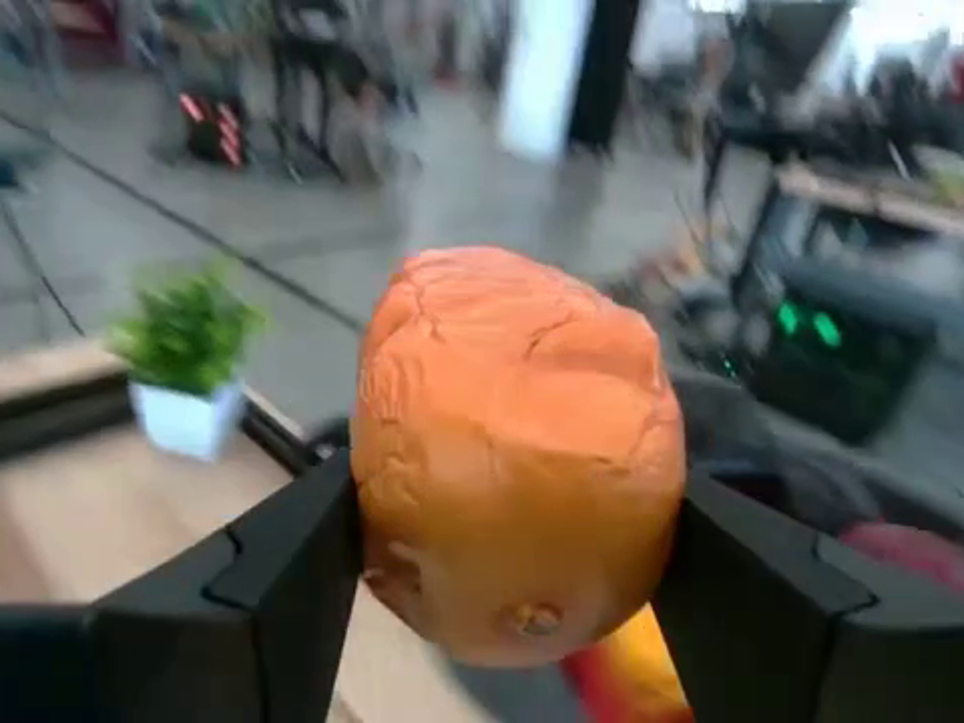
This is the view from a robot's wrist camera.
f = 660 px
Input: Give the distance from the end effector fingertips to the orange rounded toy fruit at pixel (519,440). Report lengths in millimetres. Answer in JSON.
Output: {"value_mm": 31}
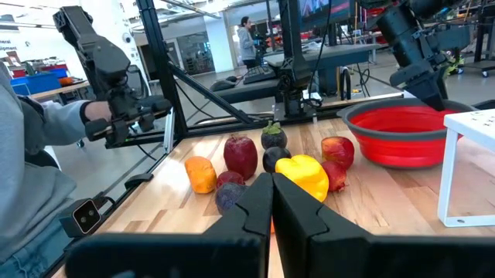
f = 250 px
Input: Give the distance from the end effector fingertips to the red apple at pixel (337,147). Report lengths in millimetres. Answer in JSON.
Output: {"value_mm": 357}
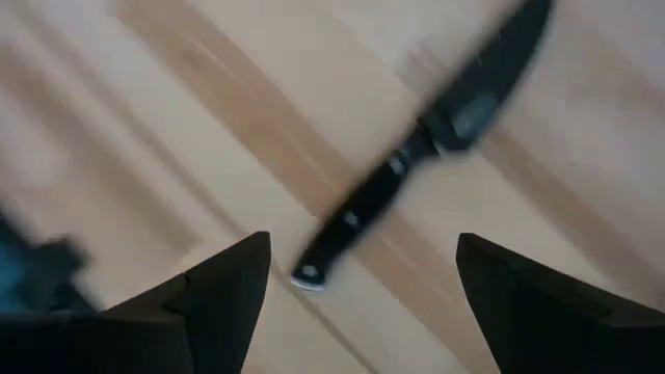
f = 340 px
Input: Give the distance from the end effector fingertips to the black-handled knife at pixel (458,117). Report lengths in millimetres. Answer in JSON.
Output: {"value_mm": 93}
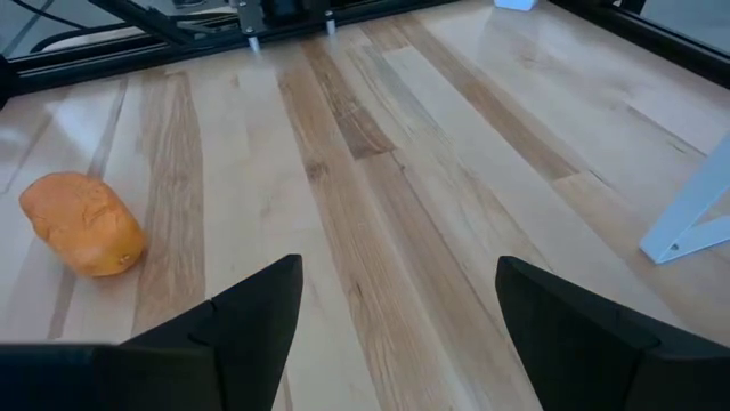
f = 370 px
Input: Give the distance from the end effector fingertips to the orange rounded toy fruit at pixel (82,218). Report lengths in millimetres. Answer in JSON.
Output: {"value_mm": 224}
